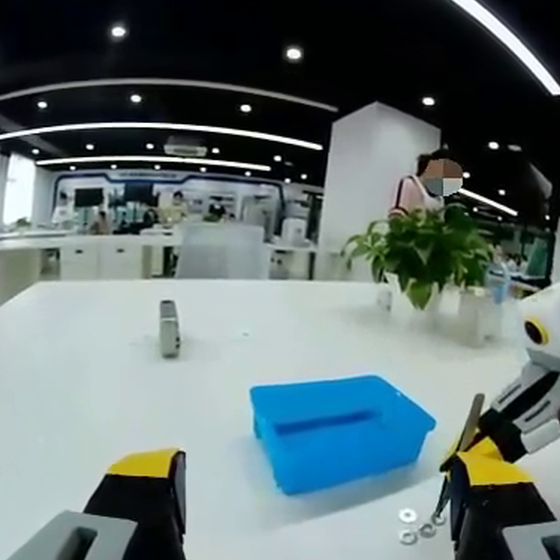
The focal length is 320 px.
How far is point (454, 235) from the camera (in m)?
0.710
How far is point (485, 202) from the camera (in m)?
4.213
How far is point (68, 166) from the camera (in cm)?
384.2
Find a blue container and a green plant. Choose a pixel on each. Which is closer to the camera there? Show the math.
Blue container: pixel (328, 433), depth ≈ 34.3 cm
Green plant: pixel (428, 249), depth ≈ 68.0 cm
Compare the depths: 34.3 < 68.0
Closer to the camera: blue container
